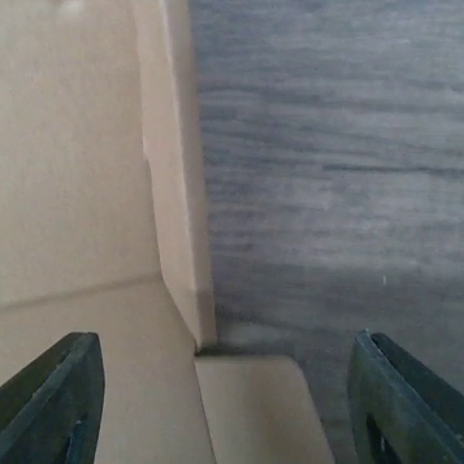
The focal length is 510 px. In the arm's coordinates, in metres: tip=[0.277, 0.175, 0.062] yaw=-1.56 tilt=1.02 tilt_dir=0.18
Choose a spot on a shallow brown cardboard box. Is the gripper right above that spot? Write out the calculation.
Shallow brown cardboard box: at (4, 186)
Where the gripper would land: (272, 402)
Offset right in the picture ≈ -0.062 m
Offset up in the picture ≈ 0.051 m
Picture right, in the arm's axes = (cos(yaw), sin(yaw)) = (cos(-1.56), sin(-1.56)) = (0.011, -1.000)
Picture up, in the arm's axes = (-sin(yaw), cos(yaw)) = (1.000, 0.011)
Move = offset right · picture right + offset up · picture up = -0.062 · (0.011, -1.000) + 0.051 · (1.000, 0.011) = (0.050, 0.063) m
Goal = tip + move = (0.277, 0.175) + (0.050, 0.063) = (0.327, 0.238) m
Length of the move = √(0.050² + 0.063²) = 0.080 m
Lined up (within 0.02 m)? 0.080 ≥ 0.02, so no
